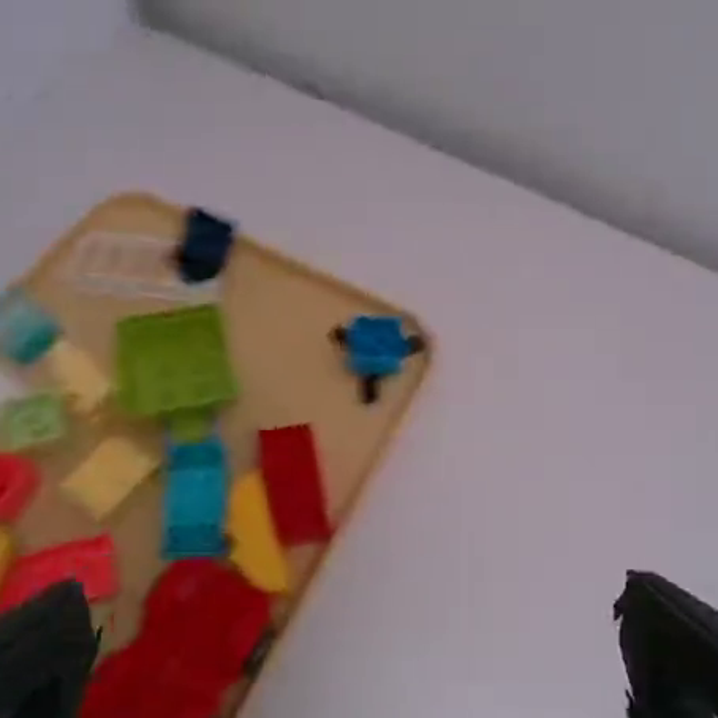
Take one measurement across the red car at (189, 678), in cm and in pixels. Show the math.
True size: about 5.1 cm
Edges: (133, 640), (224, 701)
Apparent size = sqrt((224 - 133)^2 + (701 - 640)^2) = 110 px
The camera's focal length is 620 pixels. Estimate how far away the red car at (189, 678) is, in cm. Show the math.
Distance from the camera = focal length * true size / apparent size = 620 * 5.1 / 110 = 28.7 cm
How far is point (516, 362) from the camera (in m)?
0.41
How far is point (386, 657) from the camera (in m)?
0.32
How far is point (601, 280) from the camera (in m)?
0.45
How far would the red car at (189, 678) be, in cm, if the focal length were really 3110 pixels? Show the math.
Distance from the camera = focal length * true size / apparent size = 3110 * 5.1 / 110 = 144.2 cm
